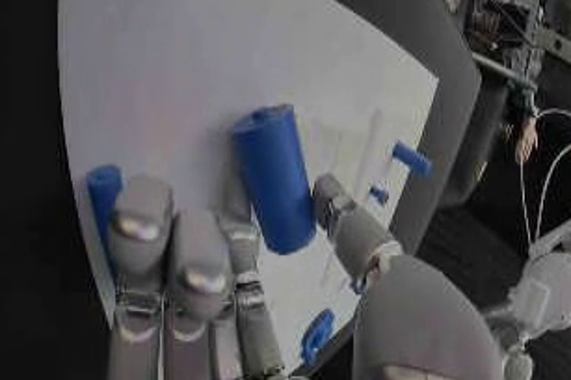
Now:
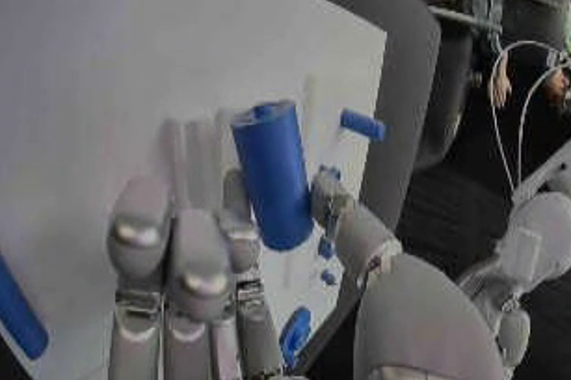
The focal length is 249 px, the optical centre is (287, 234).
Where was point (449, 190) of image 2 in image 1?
[467, 234]
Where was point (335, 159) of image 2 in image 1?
[382, 183]
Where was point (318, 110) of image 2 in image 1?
[378, 140]
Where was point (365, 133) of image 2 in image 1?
[410, 165]
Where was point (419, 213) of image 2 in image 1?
[436, 250]
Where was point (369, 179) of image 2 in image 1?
[400, 208]
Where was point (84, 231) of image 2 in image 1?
[191, 193]
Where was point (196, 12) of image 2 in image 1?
[312, 37]
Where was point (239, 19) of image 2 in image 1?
[339, 51]
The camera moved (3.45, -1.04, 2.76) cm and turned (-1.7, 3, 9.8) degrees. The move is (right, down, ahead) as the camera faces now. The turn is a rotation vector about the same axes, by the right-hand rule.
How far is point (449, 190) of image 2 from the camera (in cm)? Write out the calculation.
Match in image 1: (467, 234)
Lens distortion: too large to triangulate
Estimated depth ~ 219.4 cm
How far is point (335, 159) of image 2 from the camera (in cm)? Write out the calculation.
Match in image 1: (382, 183)
Lens distortion: too large to triangulate
Estimated depth ~ 24.7 cm
